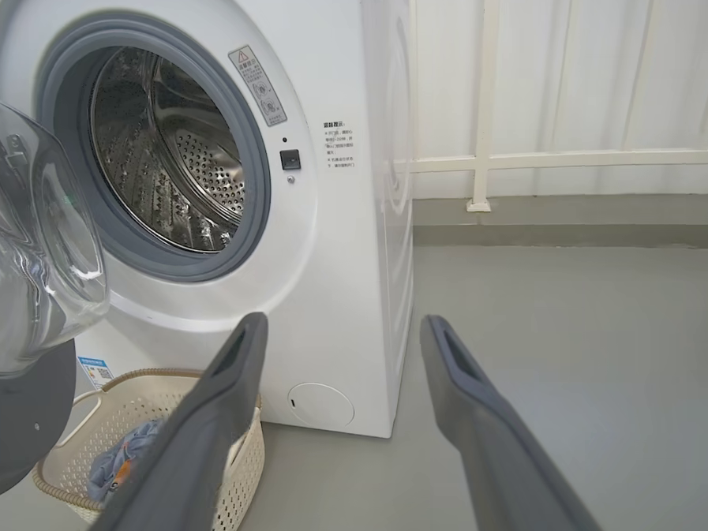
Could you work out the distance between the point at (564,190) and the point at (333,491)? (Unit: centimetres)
Approx. 116.4 centimetres.
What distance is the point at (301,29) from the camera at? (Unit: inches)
Approx. 13.7 inches.
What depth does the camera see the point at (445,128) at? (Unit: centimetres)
Approx. 120.1 centimetres.
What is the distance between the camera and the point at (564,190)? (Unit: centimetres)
Approx. 129.9 centimetres.
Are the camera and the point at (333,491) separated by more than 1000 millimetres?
Nope.
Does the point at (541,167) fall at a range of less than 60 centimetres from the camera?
Nope.
